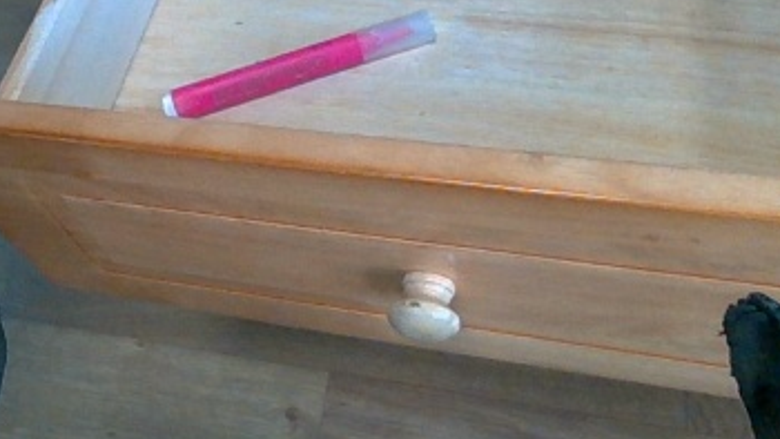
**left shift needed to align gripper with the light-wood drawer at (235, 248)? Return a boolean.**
true

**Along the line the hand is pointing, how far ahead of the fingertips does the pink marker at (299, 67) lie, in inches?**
11.4

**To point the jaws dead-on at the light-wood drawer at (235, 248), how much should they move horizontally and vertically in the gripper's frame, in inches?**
left 1.0 / down 5.4

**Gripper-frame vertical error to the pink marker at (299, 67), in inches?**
down 4.6

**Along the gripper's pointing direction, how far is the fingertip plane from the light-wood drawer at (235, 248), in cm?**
18.4

